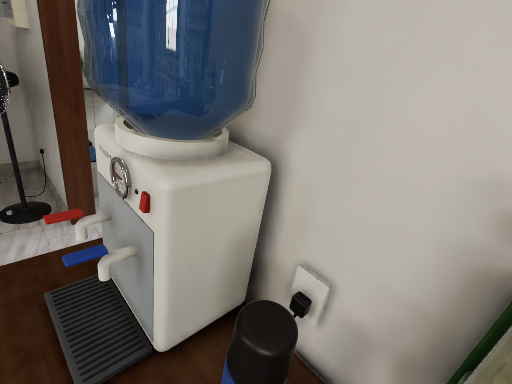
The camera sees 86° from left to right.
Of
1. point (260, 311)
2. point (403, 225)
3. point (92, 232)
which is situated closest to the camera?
point (260, 311)

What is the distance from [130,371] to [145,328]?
0.068 metres

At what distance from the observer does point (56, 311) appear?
0.531 meters

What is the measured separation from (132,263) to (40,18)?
1.813 meters

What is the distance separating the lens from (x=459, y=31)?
290 millimetres

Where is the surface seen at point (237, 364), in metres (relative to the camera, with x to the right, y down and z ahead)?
(-0.020, 0.182, 0.289)

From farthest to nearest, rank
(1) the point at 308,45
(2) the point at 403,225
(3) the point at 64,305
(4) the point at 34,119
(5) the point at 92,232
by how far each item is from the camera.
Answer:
(4) the point at 34,119
(5) the point at 92,232
(3) the point at 64,305
(1) the point at 308,45
(2) the point at 403,225

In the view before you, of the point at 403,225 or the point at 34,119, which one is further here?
the point at 34,119

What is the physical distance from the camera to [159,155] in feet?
1.322

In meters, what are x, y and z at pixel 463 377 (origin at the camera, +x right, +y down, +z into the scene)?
(0.247, 0.221, 0.327)

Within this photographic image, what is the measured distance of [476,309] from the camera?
1.077 ft

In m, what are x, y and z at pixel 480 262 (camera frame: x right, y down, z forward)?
(0.259, 0.081, 0.316)

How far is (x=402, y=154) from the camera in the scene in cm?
35.3

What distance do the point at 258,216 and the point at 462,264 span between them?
31.3cm

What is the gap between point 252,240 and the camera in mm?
543

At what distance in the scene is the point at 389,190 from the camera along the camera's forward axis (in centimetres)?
37.4

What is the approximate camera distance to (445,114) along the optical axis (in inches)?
12.31

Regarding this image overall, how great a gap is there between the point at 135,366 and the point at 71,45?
190.8 centimetres

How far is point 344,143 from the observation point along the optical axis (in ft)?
1.334

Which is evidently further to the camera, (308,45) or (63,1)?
(63,1)

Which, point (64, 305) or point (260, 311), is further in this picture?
point (64, 305)

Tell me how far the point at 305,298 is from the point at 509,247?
0.302 metres

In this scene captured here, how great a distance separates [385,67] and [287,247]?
339 mm
